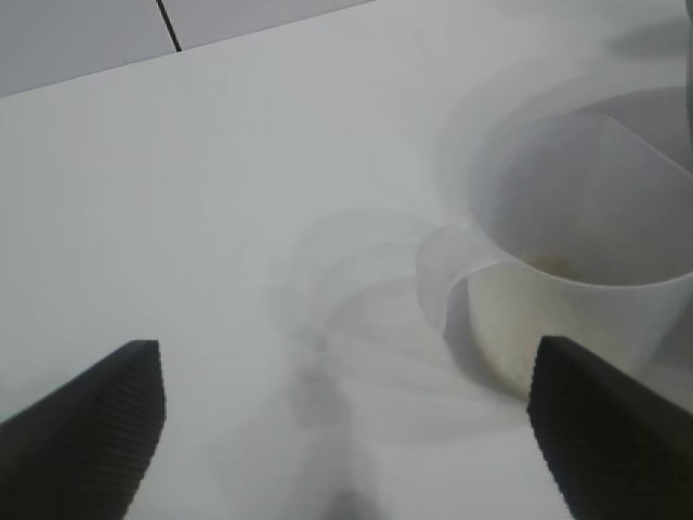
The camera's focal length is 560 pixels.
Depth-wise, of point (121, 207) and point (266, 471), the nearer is point (266, 471).
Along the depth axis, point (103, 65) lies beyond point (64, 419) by 31 centimeters.
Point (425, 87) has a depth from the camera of 34 centimeters.
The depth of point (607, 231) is 24 centimeters.
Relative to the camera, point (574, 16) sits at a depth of 38 centimeters.
